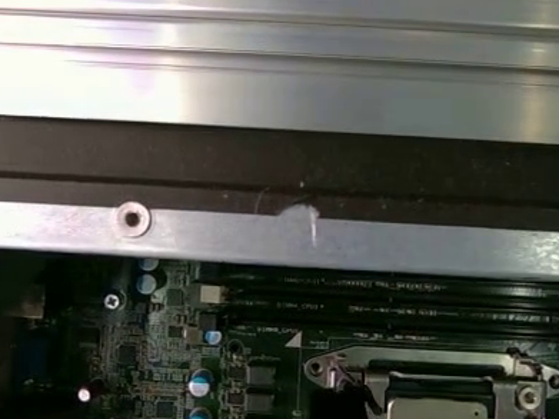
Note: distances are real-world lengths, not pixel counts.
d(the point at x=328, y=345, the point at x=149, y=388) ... 2.9 inches
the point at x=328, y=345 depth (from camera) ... 8.9 inches
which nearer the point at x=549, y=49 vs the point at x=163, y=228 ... The point at x=163, y=228
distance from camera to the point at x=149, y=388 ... 9.0 inches
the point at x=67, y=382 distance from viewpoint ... 9.0 inches
